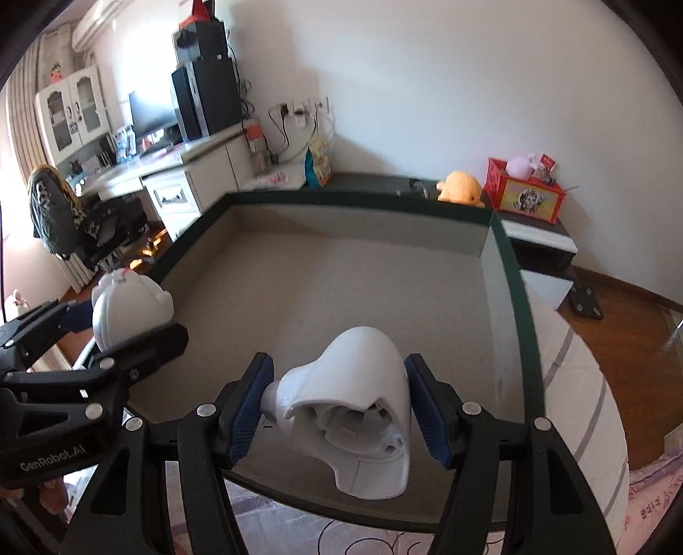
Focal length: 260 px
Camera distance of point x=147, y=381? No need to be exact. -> 17 cm
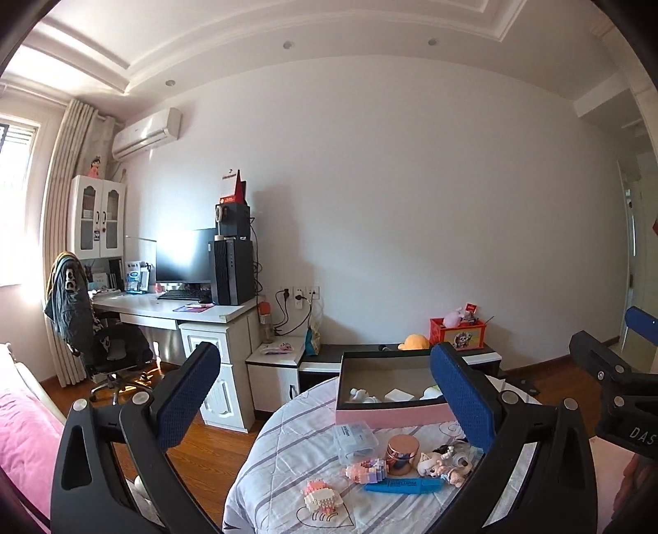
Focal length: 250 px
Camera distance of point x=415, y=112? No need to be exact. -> 148 cm
